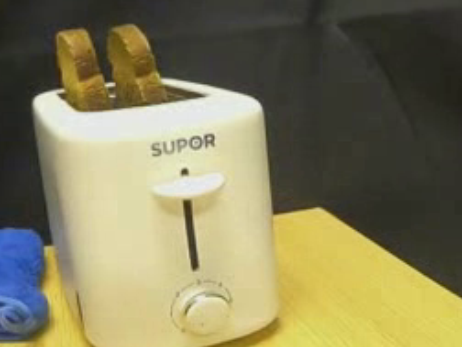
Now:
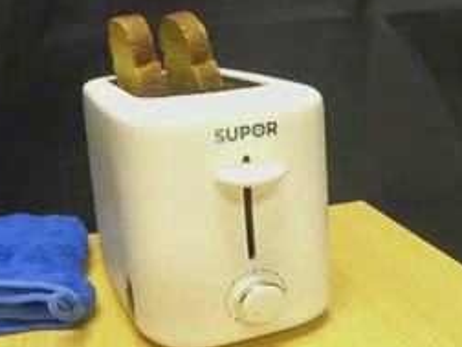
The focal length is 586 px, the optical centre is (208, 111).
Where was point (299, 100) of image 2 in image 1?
[239, 110]
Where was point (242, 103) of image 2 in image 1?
[181, 116]
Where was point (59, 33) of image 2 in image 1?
[10, 47]
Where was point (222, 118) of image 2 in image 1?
[159, 131]
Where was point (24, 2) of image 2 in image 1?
out of view
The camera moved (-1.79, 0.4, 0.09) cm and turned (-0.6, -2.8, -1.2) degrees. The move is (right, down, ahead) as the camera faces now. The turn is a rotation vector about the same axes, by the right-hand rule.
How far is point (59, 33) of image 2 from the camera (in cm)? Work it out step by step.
In image 1: (10, 47)
Lens distortion: too large to triangulate
Depth by eye ~ 50.5 cm
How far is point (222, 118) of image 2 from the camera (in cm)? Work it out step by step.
In image 1: (159, 131)
Lens distortion: small
Corrected for the turn = (159, 131) rotated by (0.6, 2.8, 1.2) degrees = (187, 124)
Disparity in x = 187 - 222 = -35 px
Pixels from centre = 187 - 208 = -21 px
Depth = (focal length * move right - pixels from centre * move ahead) / disparity = (586 * (-1.79) - (-21) * 0.09) / (-35) = (-1048.94 - (-1.89)) / (-35) = -1047.05 / (-35) = 29.9 cm
